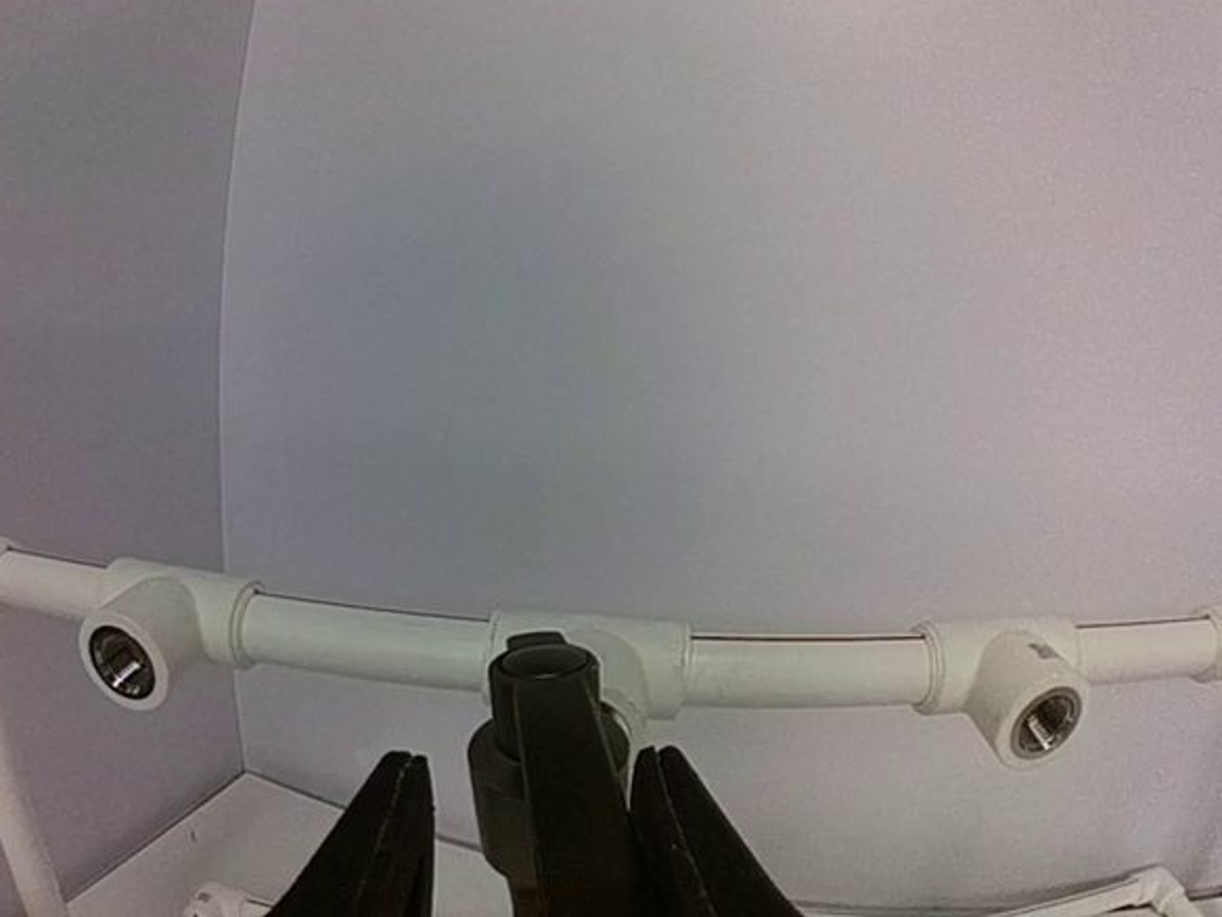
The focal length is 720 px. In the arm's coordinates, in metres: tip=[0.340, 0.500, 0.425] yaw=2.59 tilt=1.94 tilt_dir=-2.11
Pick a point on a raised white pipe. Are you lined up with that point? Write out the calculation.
Raised white pipe: pixel (367, 637)
Where the gripper would land if lowered straight down: (532, 782)
Offset right in the image ≈ -0.053 m
Offset up in the image ≈ 0.127 m
Image right, in the arm's axes = (cos(yaw), sin(yaw)) = (cos(2.59), sin(2.59)) = (-0.852, 0.524)
Image up, in the arm's axes = (-sin(yaw), cos(yaw)) = (-0.524, -0.852)
Move = offset right × image right + offset up × image up = -0.053 × (-0.852, 0.524) + 0.127 × (-0.524, -0.852) = (-0.021, -0.136) m
Target = tip + move = (0.340, 0.500) + (-0.021, -0.136) = (0.319, 0.364) m
Distance to move = √((-0.021)² + (-0.136)²) = 0.138 m
Lined up (within 0.02 m)? 0.138 ≥ 0.02, so no
